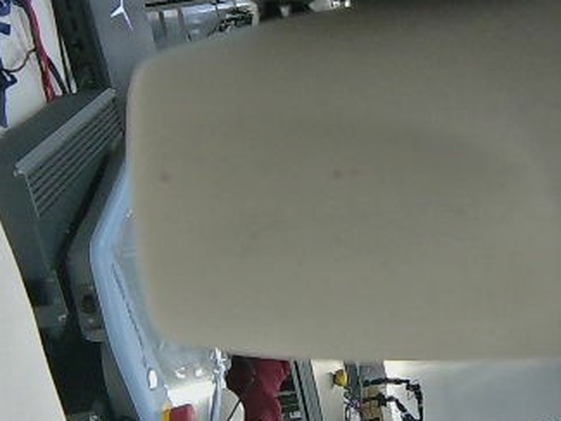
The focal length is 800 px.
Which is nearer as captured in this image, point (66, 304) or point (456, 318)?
point (456, 318)

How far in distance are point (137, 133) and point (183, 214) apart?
15 mm

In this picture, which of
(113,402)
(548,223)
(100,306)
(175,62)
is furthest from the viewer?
(113,402)

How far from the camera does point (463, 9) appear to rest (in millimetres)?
105

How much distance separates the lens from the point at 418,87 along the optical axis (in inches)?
4.05

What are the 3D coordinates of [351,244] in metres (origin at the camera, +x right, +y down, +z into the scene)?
(0.010, 0.005, 0.107)

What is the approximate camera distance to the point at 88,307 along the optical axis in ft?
1.95

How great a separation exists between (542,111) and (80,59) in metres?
0.80

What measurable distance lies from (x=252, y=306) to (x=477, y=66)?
0.05m

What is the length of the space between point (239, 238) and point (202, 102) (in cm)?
2.1

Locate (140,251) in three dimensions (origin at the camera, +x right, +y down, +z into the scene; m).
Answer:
(-0.020, 0.006, 0.122)

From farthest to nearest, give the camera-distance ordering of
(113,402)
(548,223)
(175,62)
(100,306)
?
(113,402)
(100,306)
(175,62)
(548,223)

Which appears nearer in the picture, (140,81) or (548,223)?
(548,223)

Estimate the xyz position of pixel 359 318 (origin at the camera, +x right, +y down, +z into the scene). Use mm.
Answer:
(11, 15, 111)

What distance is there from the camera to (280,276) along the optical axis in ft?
0.37

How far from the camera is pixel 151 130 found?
12.0cm

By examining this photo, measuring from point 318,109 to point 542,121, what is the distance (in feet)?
0.10

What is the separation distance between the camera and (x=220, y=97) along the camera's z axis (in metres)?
0.12

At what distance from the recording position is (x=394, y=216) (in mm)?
104

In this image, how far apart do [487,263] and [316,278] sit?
0.02 metres

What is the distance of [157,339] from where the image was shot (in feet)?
2.25

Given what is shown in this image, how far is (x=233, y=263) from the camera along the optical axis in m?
0.12
